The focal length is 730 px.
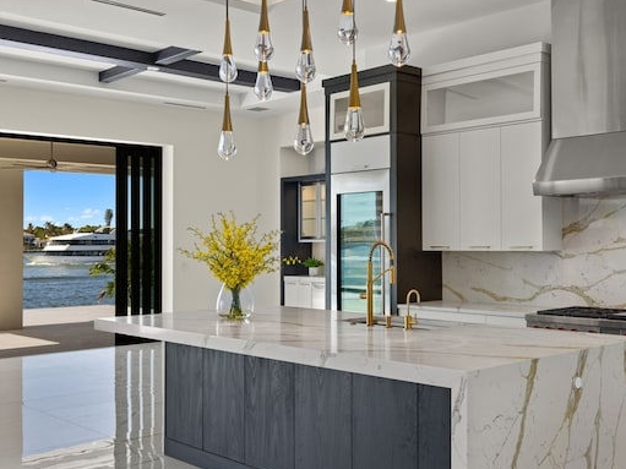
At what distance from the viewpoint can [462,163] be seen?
18.4 feet

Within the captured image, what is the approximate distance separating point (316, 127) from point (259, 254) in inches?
196

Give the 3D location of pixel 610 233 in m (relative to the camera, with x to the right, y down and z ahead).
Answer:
(2.05, -0.01, 5.07)

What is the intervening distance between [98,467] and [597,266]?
3543 mm

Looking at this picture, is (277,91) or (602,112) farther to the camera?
(277,91)

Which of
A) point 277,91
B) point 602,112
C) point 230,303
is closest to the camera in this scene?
point 230,303

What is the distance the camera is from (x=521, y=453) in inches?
105

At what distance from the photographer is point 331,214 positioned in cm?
627

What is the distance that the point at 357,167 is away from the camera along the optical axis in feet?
19.8

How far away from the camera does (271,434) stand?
3.64 meters

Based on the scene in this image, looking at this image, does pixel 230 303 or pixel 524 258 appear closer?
pixel 230 303

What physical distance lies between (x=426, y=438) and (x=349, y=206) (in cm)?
338

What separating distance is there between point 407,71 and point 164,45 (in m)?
2.43

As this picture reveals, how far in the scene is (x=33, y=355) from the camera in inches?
335

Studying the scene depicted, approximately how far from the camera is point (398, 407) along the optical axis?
3.06 m

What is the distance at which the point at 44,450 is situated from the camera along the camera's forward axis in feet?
14.7

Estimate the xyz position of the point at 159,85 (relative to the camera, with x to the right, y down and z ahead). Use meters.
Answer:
(-1.77, -1.73, 8.40)

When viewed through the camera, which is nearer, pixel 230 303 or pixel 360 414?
pixel 360 414

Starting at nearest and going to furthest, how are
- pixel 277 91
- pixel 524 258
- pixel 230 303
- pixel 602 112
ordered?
1. pixel 230 303
2. pixel 602 112
3. pixel 524 258
4. pixel 277 91

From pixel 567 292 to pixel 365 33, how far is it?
8.52 feet

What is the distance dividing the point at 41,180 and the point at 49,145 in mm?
3056

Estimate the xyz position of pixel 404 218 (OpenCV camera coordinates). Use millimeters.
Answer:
(725, -126, 5774)

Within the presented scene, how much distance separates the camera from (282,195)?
31.6 feet
